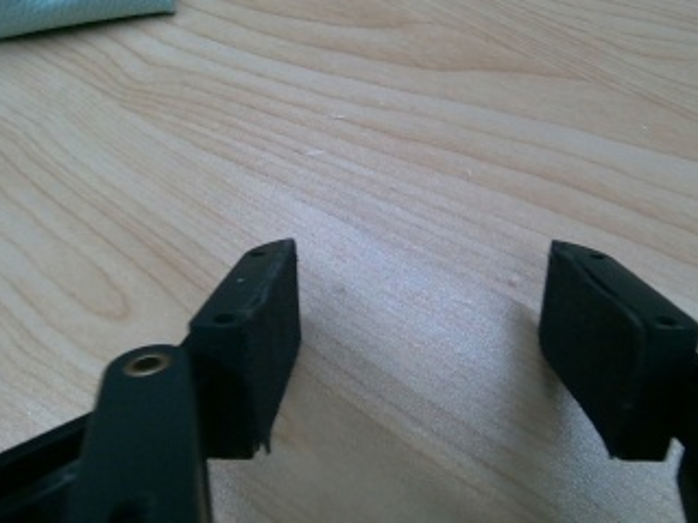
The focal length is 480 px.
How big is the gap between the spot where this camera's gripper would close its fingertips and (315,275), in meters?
0.03

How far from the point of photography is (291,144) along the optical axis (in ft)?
0.45

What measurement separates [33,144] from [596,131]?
0.16 meters

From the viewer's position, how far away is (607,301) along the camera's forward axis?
0.07 metres

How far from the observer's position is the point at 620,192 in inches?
4.81

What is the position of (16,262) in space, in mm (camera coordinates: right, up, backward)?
(-82, 0, -122)

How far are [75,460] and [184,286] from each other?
0.178 ft

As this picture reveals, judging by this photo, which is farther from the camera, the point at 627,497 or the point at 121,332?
the point at 121,332

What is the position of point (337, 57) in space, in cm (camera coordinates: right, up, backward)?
(-0.4, 6.6, -15.4)

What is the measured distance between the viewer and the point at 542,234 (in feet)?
0.39

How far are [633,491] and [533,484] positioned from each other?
0.064 feet

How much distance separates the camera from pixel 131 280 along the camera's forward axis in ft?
0.39

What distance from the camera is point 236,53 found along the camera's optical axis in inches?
6.19

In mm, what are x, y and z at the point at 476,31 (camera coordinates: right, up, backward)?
(44, 78, -158)

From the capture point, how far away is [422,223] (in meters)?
0.12

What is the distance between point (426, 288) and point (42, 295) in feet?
0.30

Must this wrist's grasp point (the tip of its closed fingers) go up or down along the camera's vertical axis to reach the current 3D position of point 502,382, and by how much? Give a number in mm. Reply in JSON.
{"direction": "down", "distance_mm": 20}

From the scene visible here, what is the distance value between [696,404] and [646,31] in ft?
0.48

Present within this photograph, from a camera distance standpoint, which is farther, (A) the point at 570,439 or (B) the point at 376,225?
(B) the point at 376,225

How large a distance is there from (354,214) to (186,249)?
0.04 meters

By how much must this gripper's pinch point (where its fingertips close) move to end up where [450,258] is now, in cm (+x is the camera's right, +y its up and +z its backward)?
(0.8, 0.7, -0.4)

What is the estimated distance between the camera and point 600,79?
144mm

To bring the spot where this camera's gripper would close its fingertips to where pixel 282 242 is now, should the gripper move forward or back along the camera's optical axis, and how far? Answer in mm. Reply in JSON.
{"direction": "back", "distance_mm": 18}

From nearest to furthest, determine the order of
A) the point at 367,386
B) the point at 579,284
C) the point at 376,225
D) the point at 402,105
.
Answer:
1. the point at 579,284
2. the point at 367,386
3. the point at 376,225
4. the point at 402,105

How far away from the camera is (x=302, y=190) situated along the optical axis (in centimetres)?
12.8

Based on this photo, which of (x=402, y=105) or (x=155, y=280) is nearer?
(x=155, y=280)

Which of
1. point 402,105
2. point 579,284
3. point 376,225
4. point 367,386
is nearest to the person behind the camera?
point 579,284
